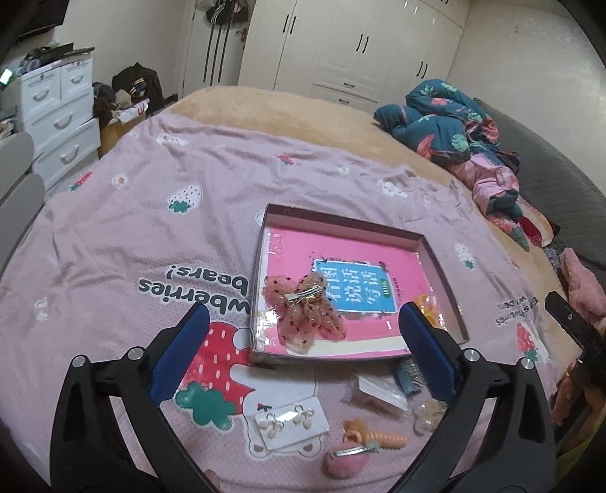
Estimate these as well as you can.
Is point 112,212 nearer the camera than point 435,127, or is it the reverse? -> Point 112,212.
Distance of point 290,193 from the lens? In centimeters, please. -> Roughly 43.2 centimetres.
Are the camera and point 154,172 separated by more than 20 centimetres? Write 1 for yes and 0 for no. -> 1
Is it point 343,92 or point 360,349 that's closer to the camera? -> Point 360,349.
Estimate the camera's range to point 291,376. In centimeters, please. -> Roughly 21.4 centimetres.
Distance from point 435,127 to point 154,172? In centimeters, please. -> Roughly 126.4 centimetres.
